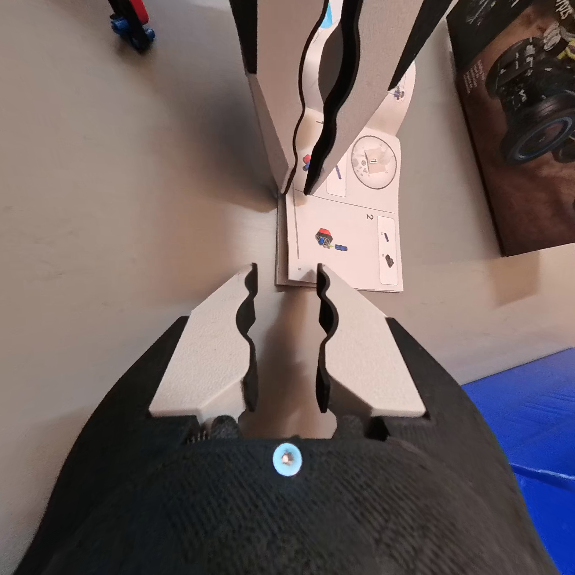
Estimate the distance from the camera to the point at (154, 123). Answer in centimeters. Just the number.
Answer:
14.8
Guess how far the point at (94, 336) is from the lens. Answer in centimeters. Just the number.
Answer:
12.5
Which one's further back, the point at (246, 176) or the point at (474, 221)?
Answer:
point at (474, 221)
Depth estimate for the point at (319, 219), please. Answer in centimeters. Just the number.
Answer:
17.7
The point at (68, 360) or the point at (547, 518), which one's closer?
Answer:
point at (68, 360)
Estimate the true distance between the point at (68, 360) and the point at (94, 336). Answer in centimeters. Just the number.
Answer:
1.5
